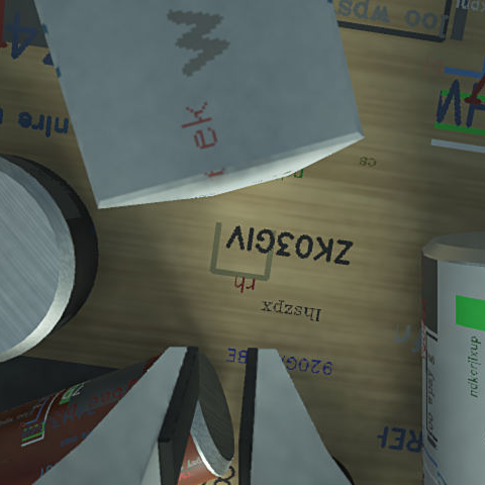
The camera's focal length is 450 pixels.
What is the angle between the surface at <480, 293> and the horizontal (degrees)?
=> 53°
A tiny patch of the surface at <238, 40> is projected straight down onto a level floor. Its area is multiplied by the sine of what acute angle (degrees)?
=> 90°
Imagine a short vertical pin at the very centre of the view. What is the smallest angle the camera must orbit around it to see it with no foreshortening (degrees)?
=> 83°
